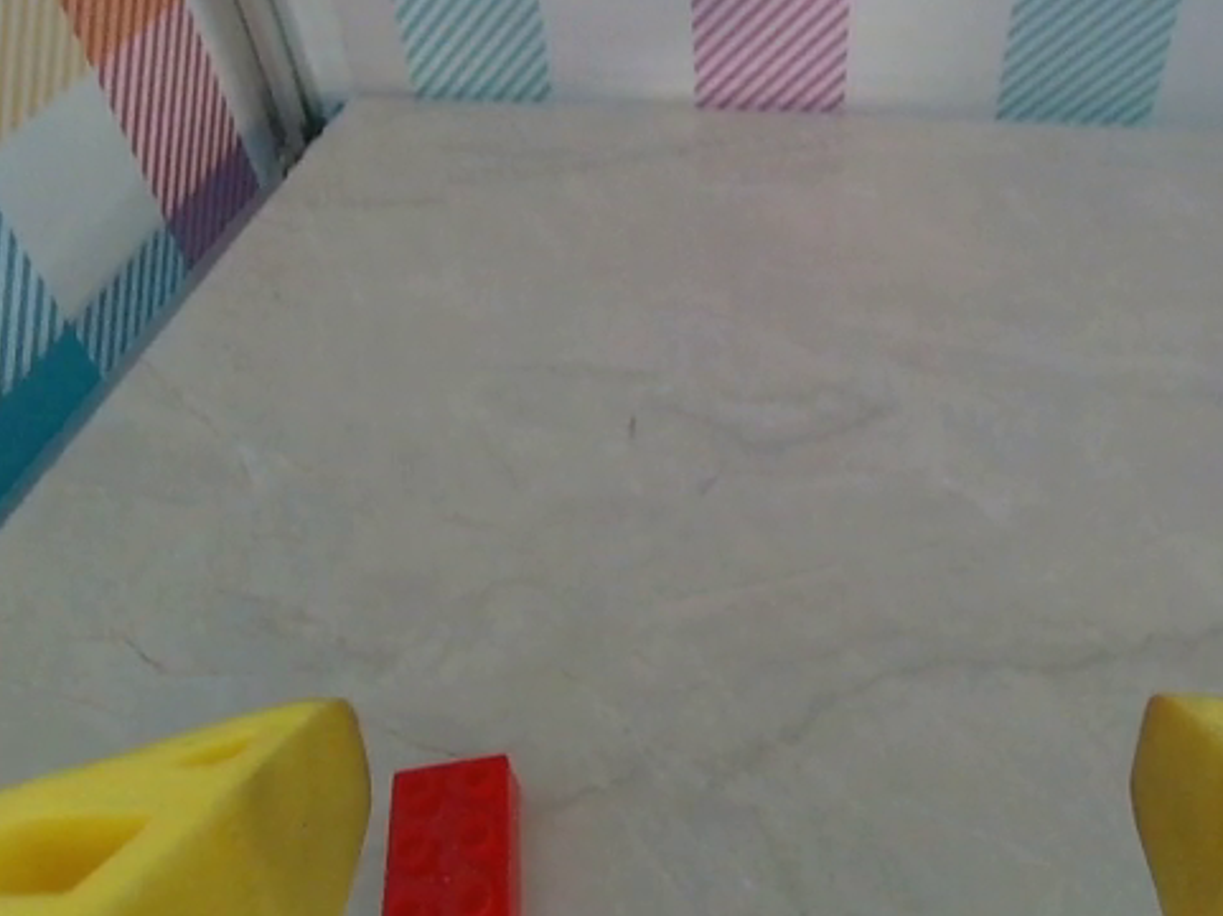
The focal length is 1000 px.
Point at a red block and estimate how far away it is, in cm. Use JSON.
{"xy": [453, 912], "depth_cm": 24.3}
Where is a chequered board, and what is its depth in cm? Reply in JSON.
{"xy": [97, 169], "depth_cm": 48.0}
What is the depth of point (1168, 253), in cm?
47.0
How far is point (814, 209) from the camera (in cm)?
50.3
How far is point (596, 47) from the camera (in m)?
0.576
